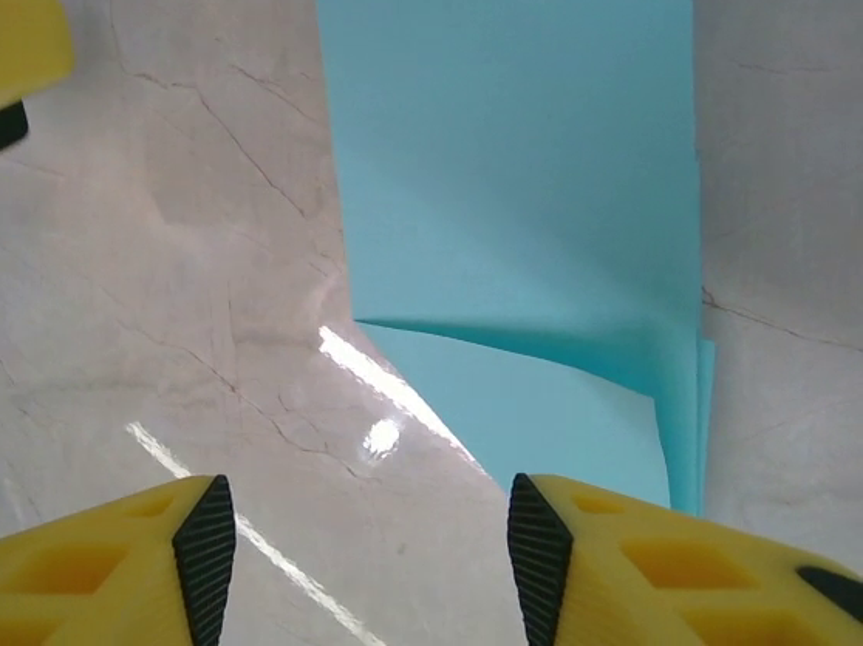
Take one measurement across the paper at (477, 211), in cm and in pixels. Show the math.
Physical size ≈ 9.4 cm
Endpoints: (344, 215), (698, 205)
Apparent size = sqrt((698 - 344)^2 + (215 - 205)^2) = 354 px
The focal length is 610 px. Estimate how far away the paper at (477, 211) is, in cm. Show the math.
Distance from the camera = focal length * physical size / apparent size = 610 * 9.4 / 354 = 16.2 cm
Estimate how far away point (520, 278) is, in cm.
16.3
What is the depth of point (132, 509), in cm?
7.8
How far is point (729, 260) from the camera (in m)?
0.141
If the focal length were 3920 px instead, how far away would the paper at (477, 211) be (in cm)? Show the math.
Distance from the camera = focal length * physical size / apparent size = 3920 * 9.4 / 354 = 104.1 cm
